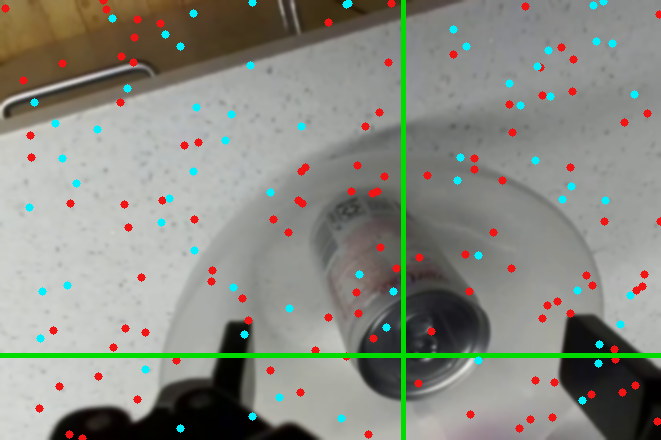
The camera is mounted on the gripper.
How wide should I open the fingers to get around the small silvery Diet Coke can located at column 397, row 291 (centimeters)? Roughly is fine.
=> Approximately 5 cm.
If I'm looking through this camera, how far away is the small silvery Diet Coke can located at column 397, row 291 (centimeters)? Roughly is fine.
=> Depth: 21 cm.
